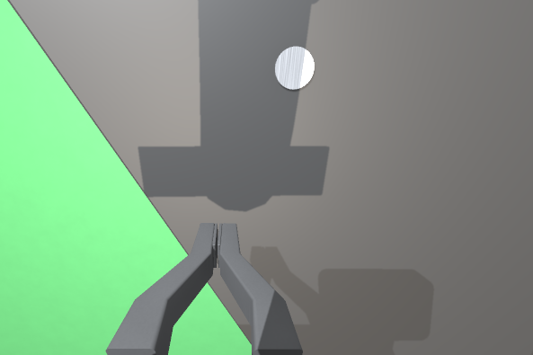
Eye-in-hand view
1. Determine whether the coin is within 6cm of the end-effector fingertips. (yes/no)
No
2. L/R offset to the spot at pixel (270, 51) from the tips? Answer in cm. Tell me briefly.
Roughly 2.9cm right.
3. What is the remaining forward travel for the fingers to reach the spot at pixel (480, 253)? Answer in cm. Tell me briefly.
6.3cm forward.
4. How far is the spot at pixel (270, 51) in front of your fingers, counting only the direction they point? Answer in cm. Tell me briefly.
About 8.0cm.
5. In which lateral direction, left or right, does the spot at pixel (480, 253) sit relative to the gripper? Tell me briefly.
Should be right.
